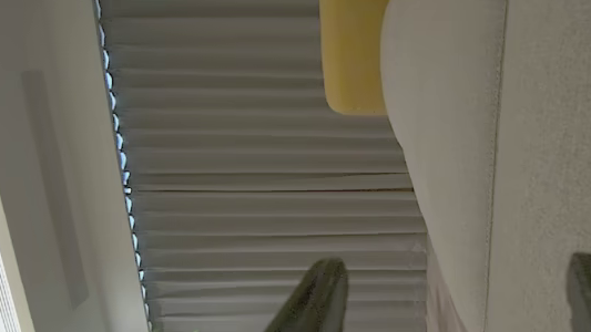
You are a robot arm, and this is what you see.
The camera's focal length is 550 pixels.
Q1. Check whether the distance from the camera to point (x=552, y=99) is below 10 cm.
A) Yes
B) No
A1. B) No

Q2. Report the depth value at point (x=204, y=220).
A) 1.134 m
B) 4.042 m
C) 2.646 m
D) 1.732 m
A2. B) 4.042 m

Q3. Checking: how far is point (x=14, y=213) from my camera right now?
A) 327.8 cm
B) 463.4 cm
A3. A) 327.8 cm

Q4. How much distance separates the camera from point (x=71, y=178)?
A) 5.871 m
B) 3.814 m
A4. B) 3.814 m

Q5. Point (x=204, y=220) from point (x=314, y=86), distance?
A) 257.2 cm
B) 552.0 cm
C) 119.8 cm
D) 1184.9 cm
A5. C) 119.8 cm

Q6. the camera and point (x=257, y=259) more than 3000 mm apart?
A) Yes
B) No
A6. A) Yes

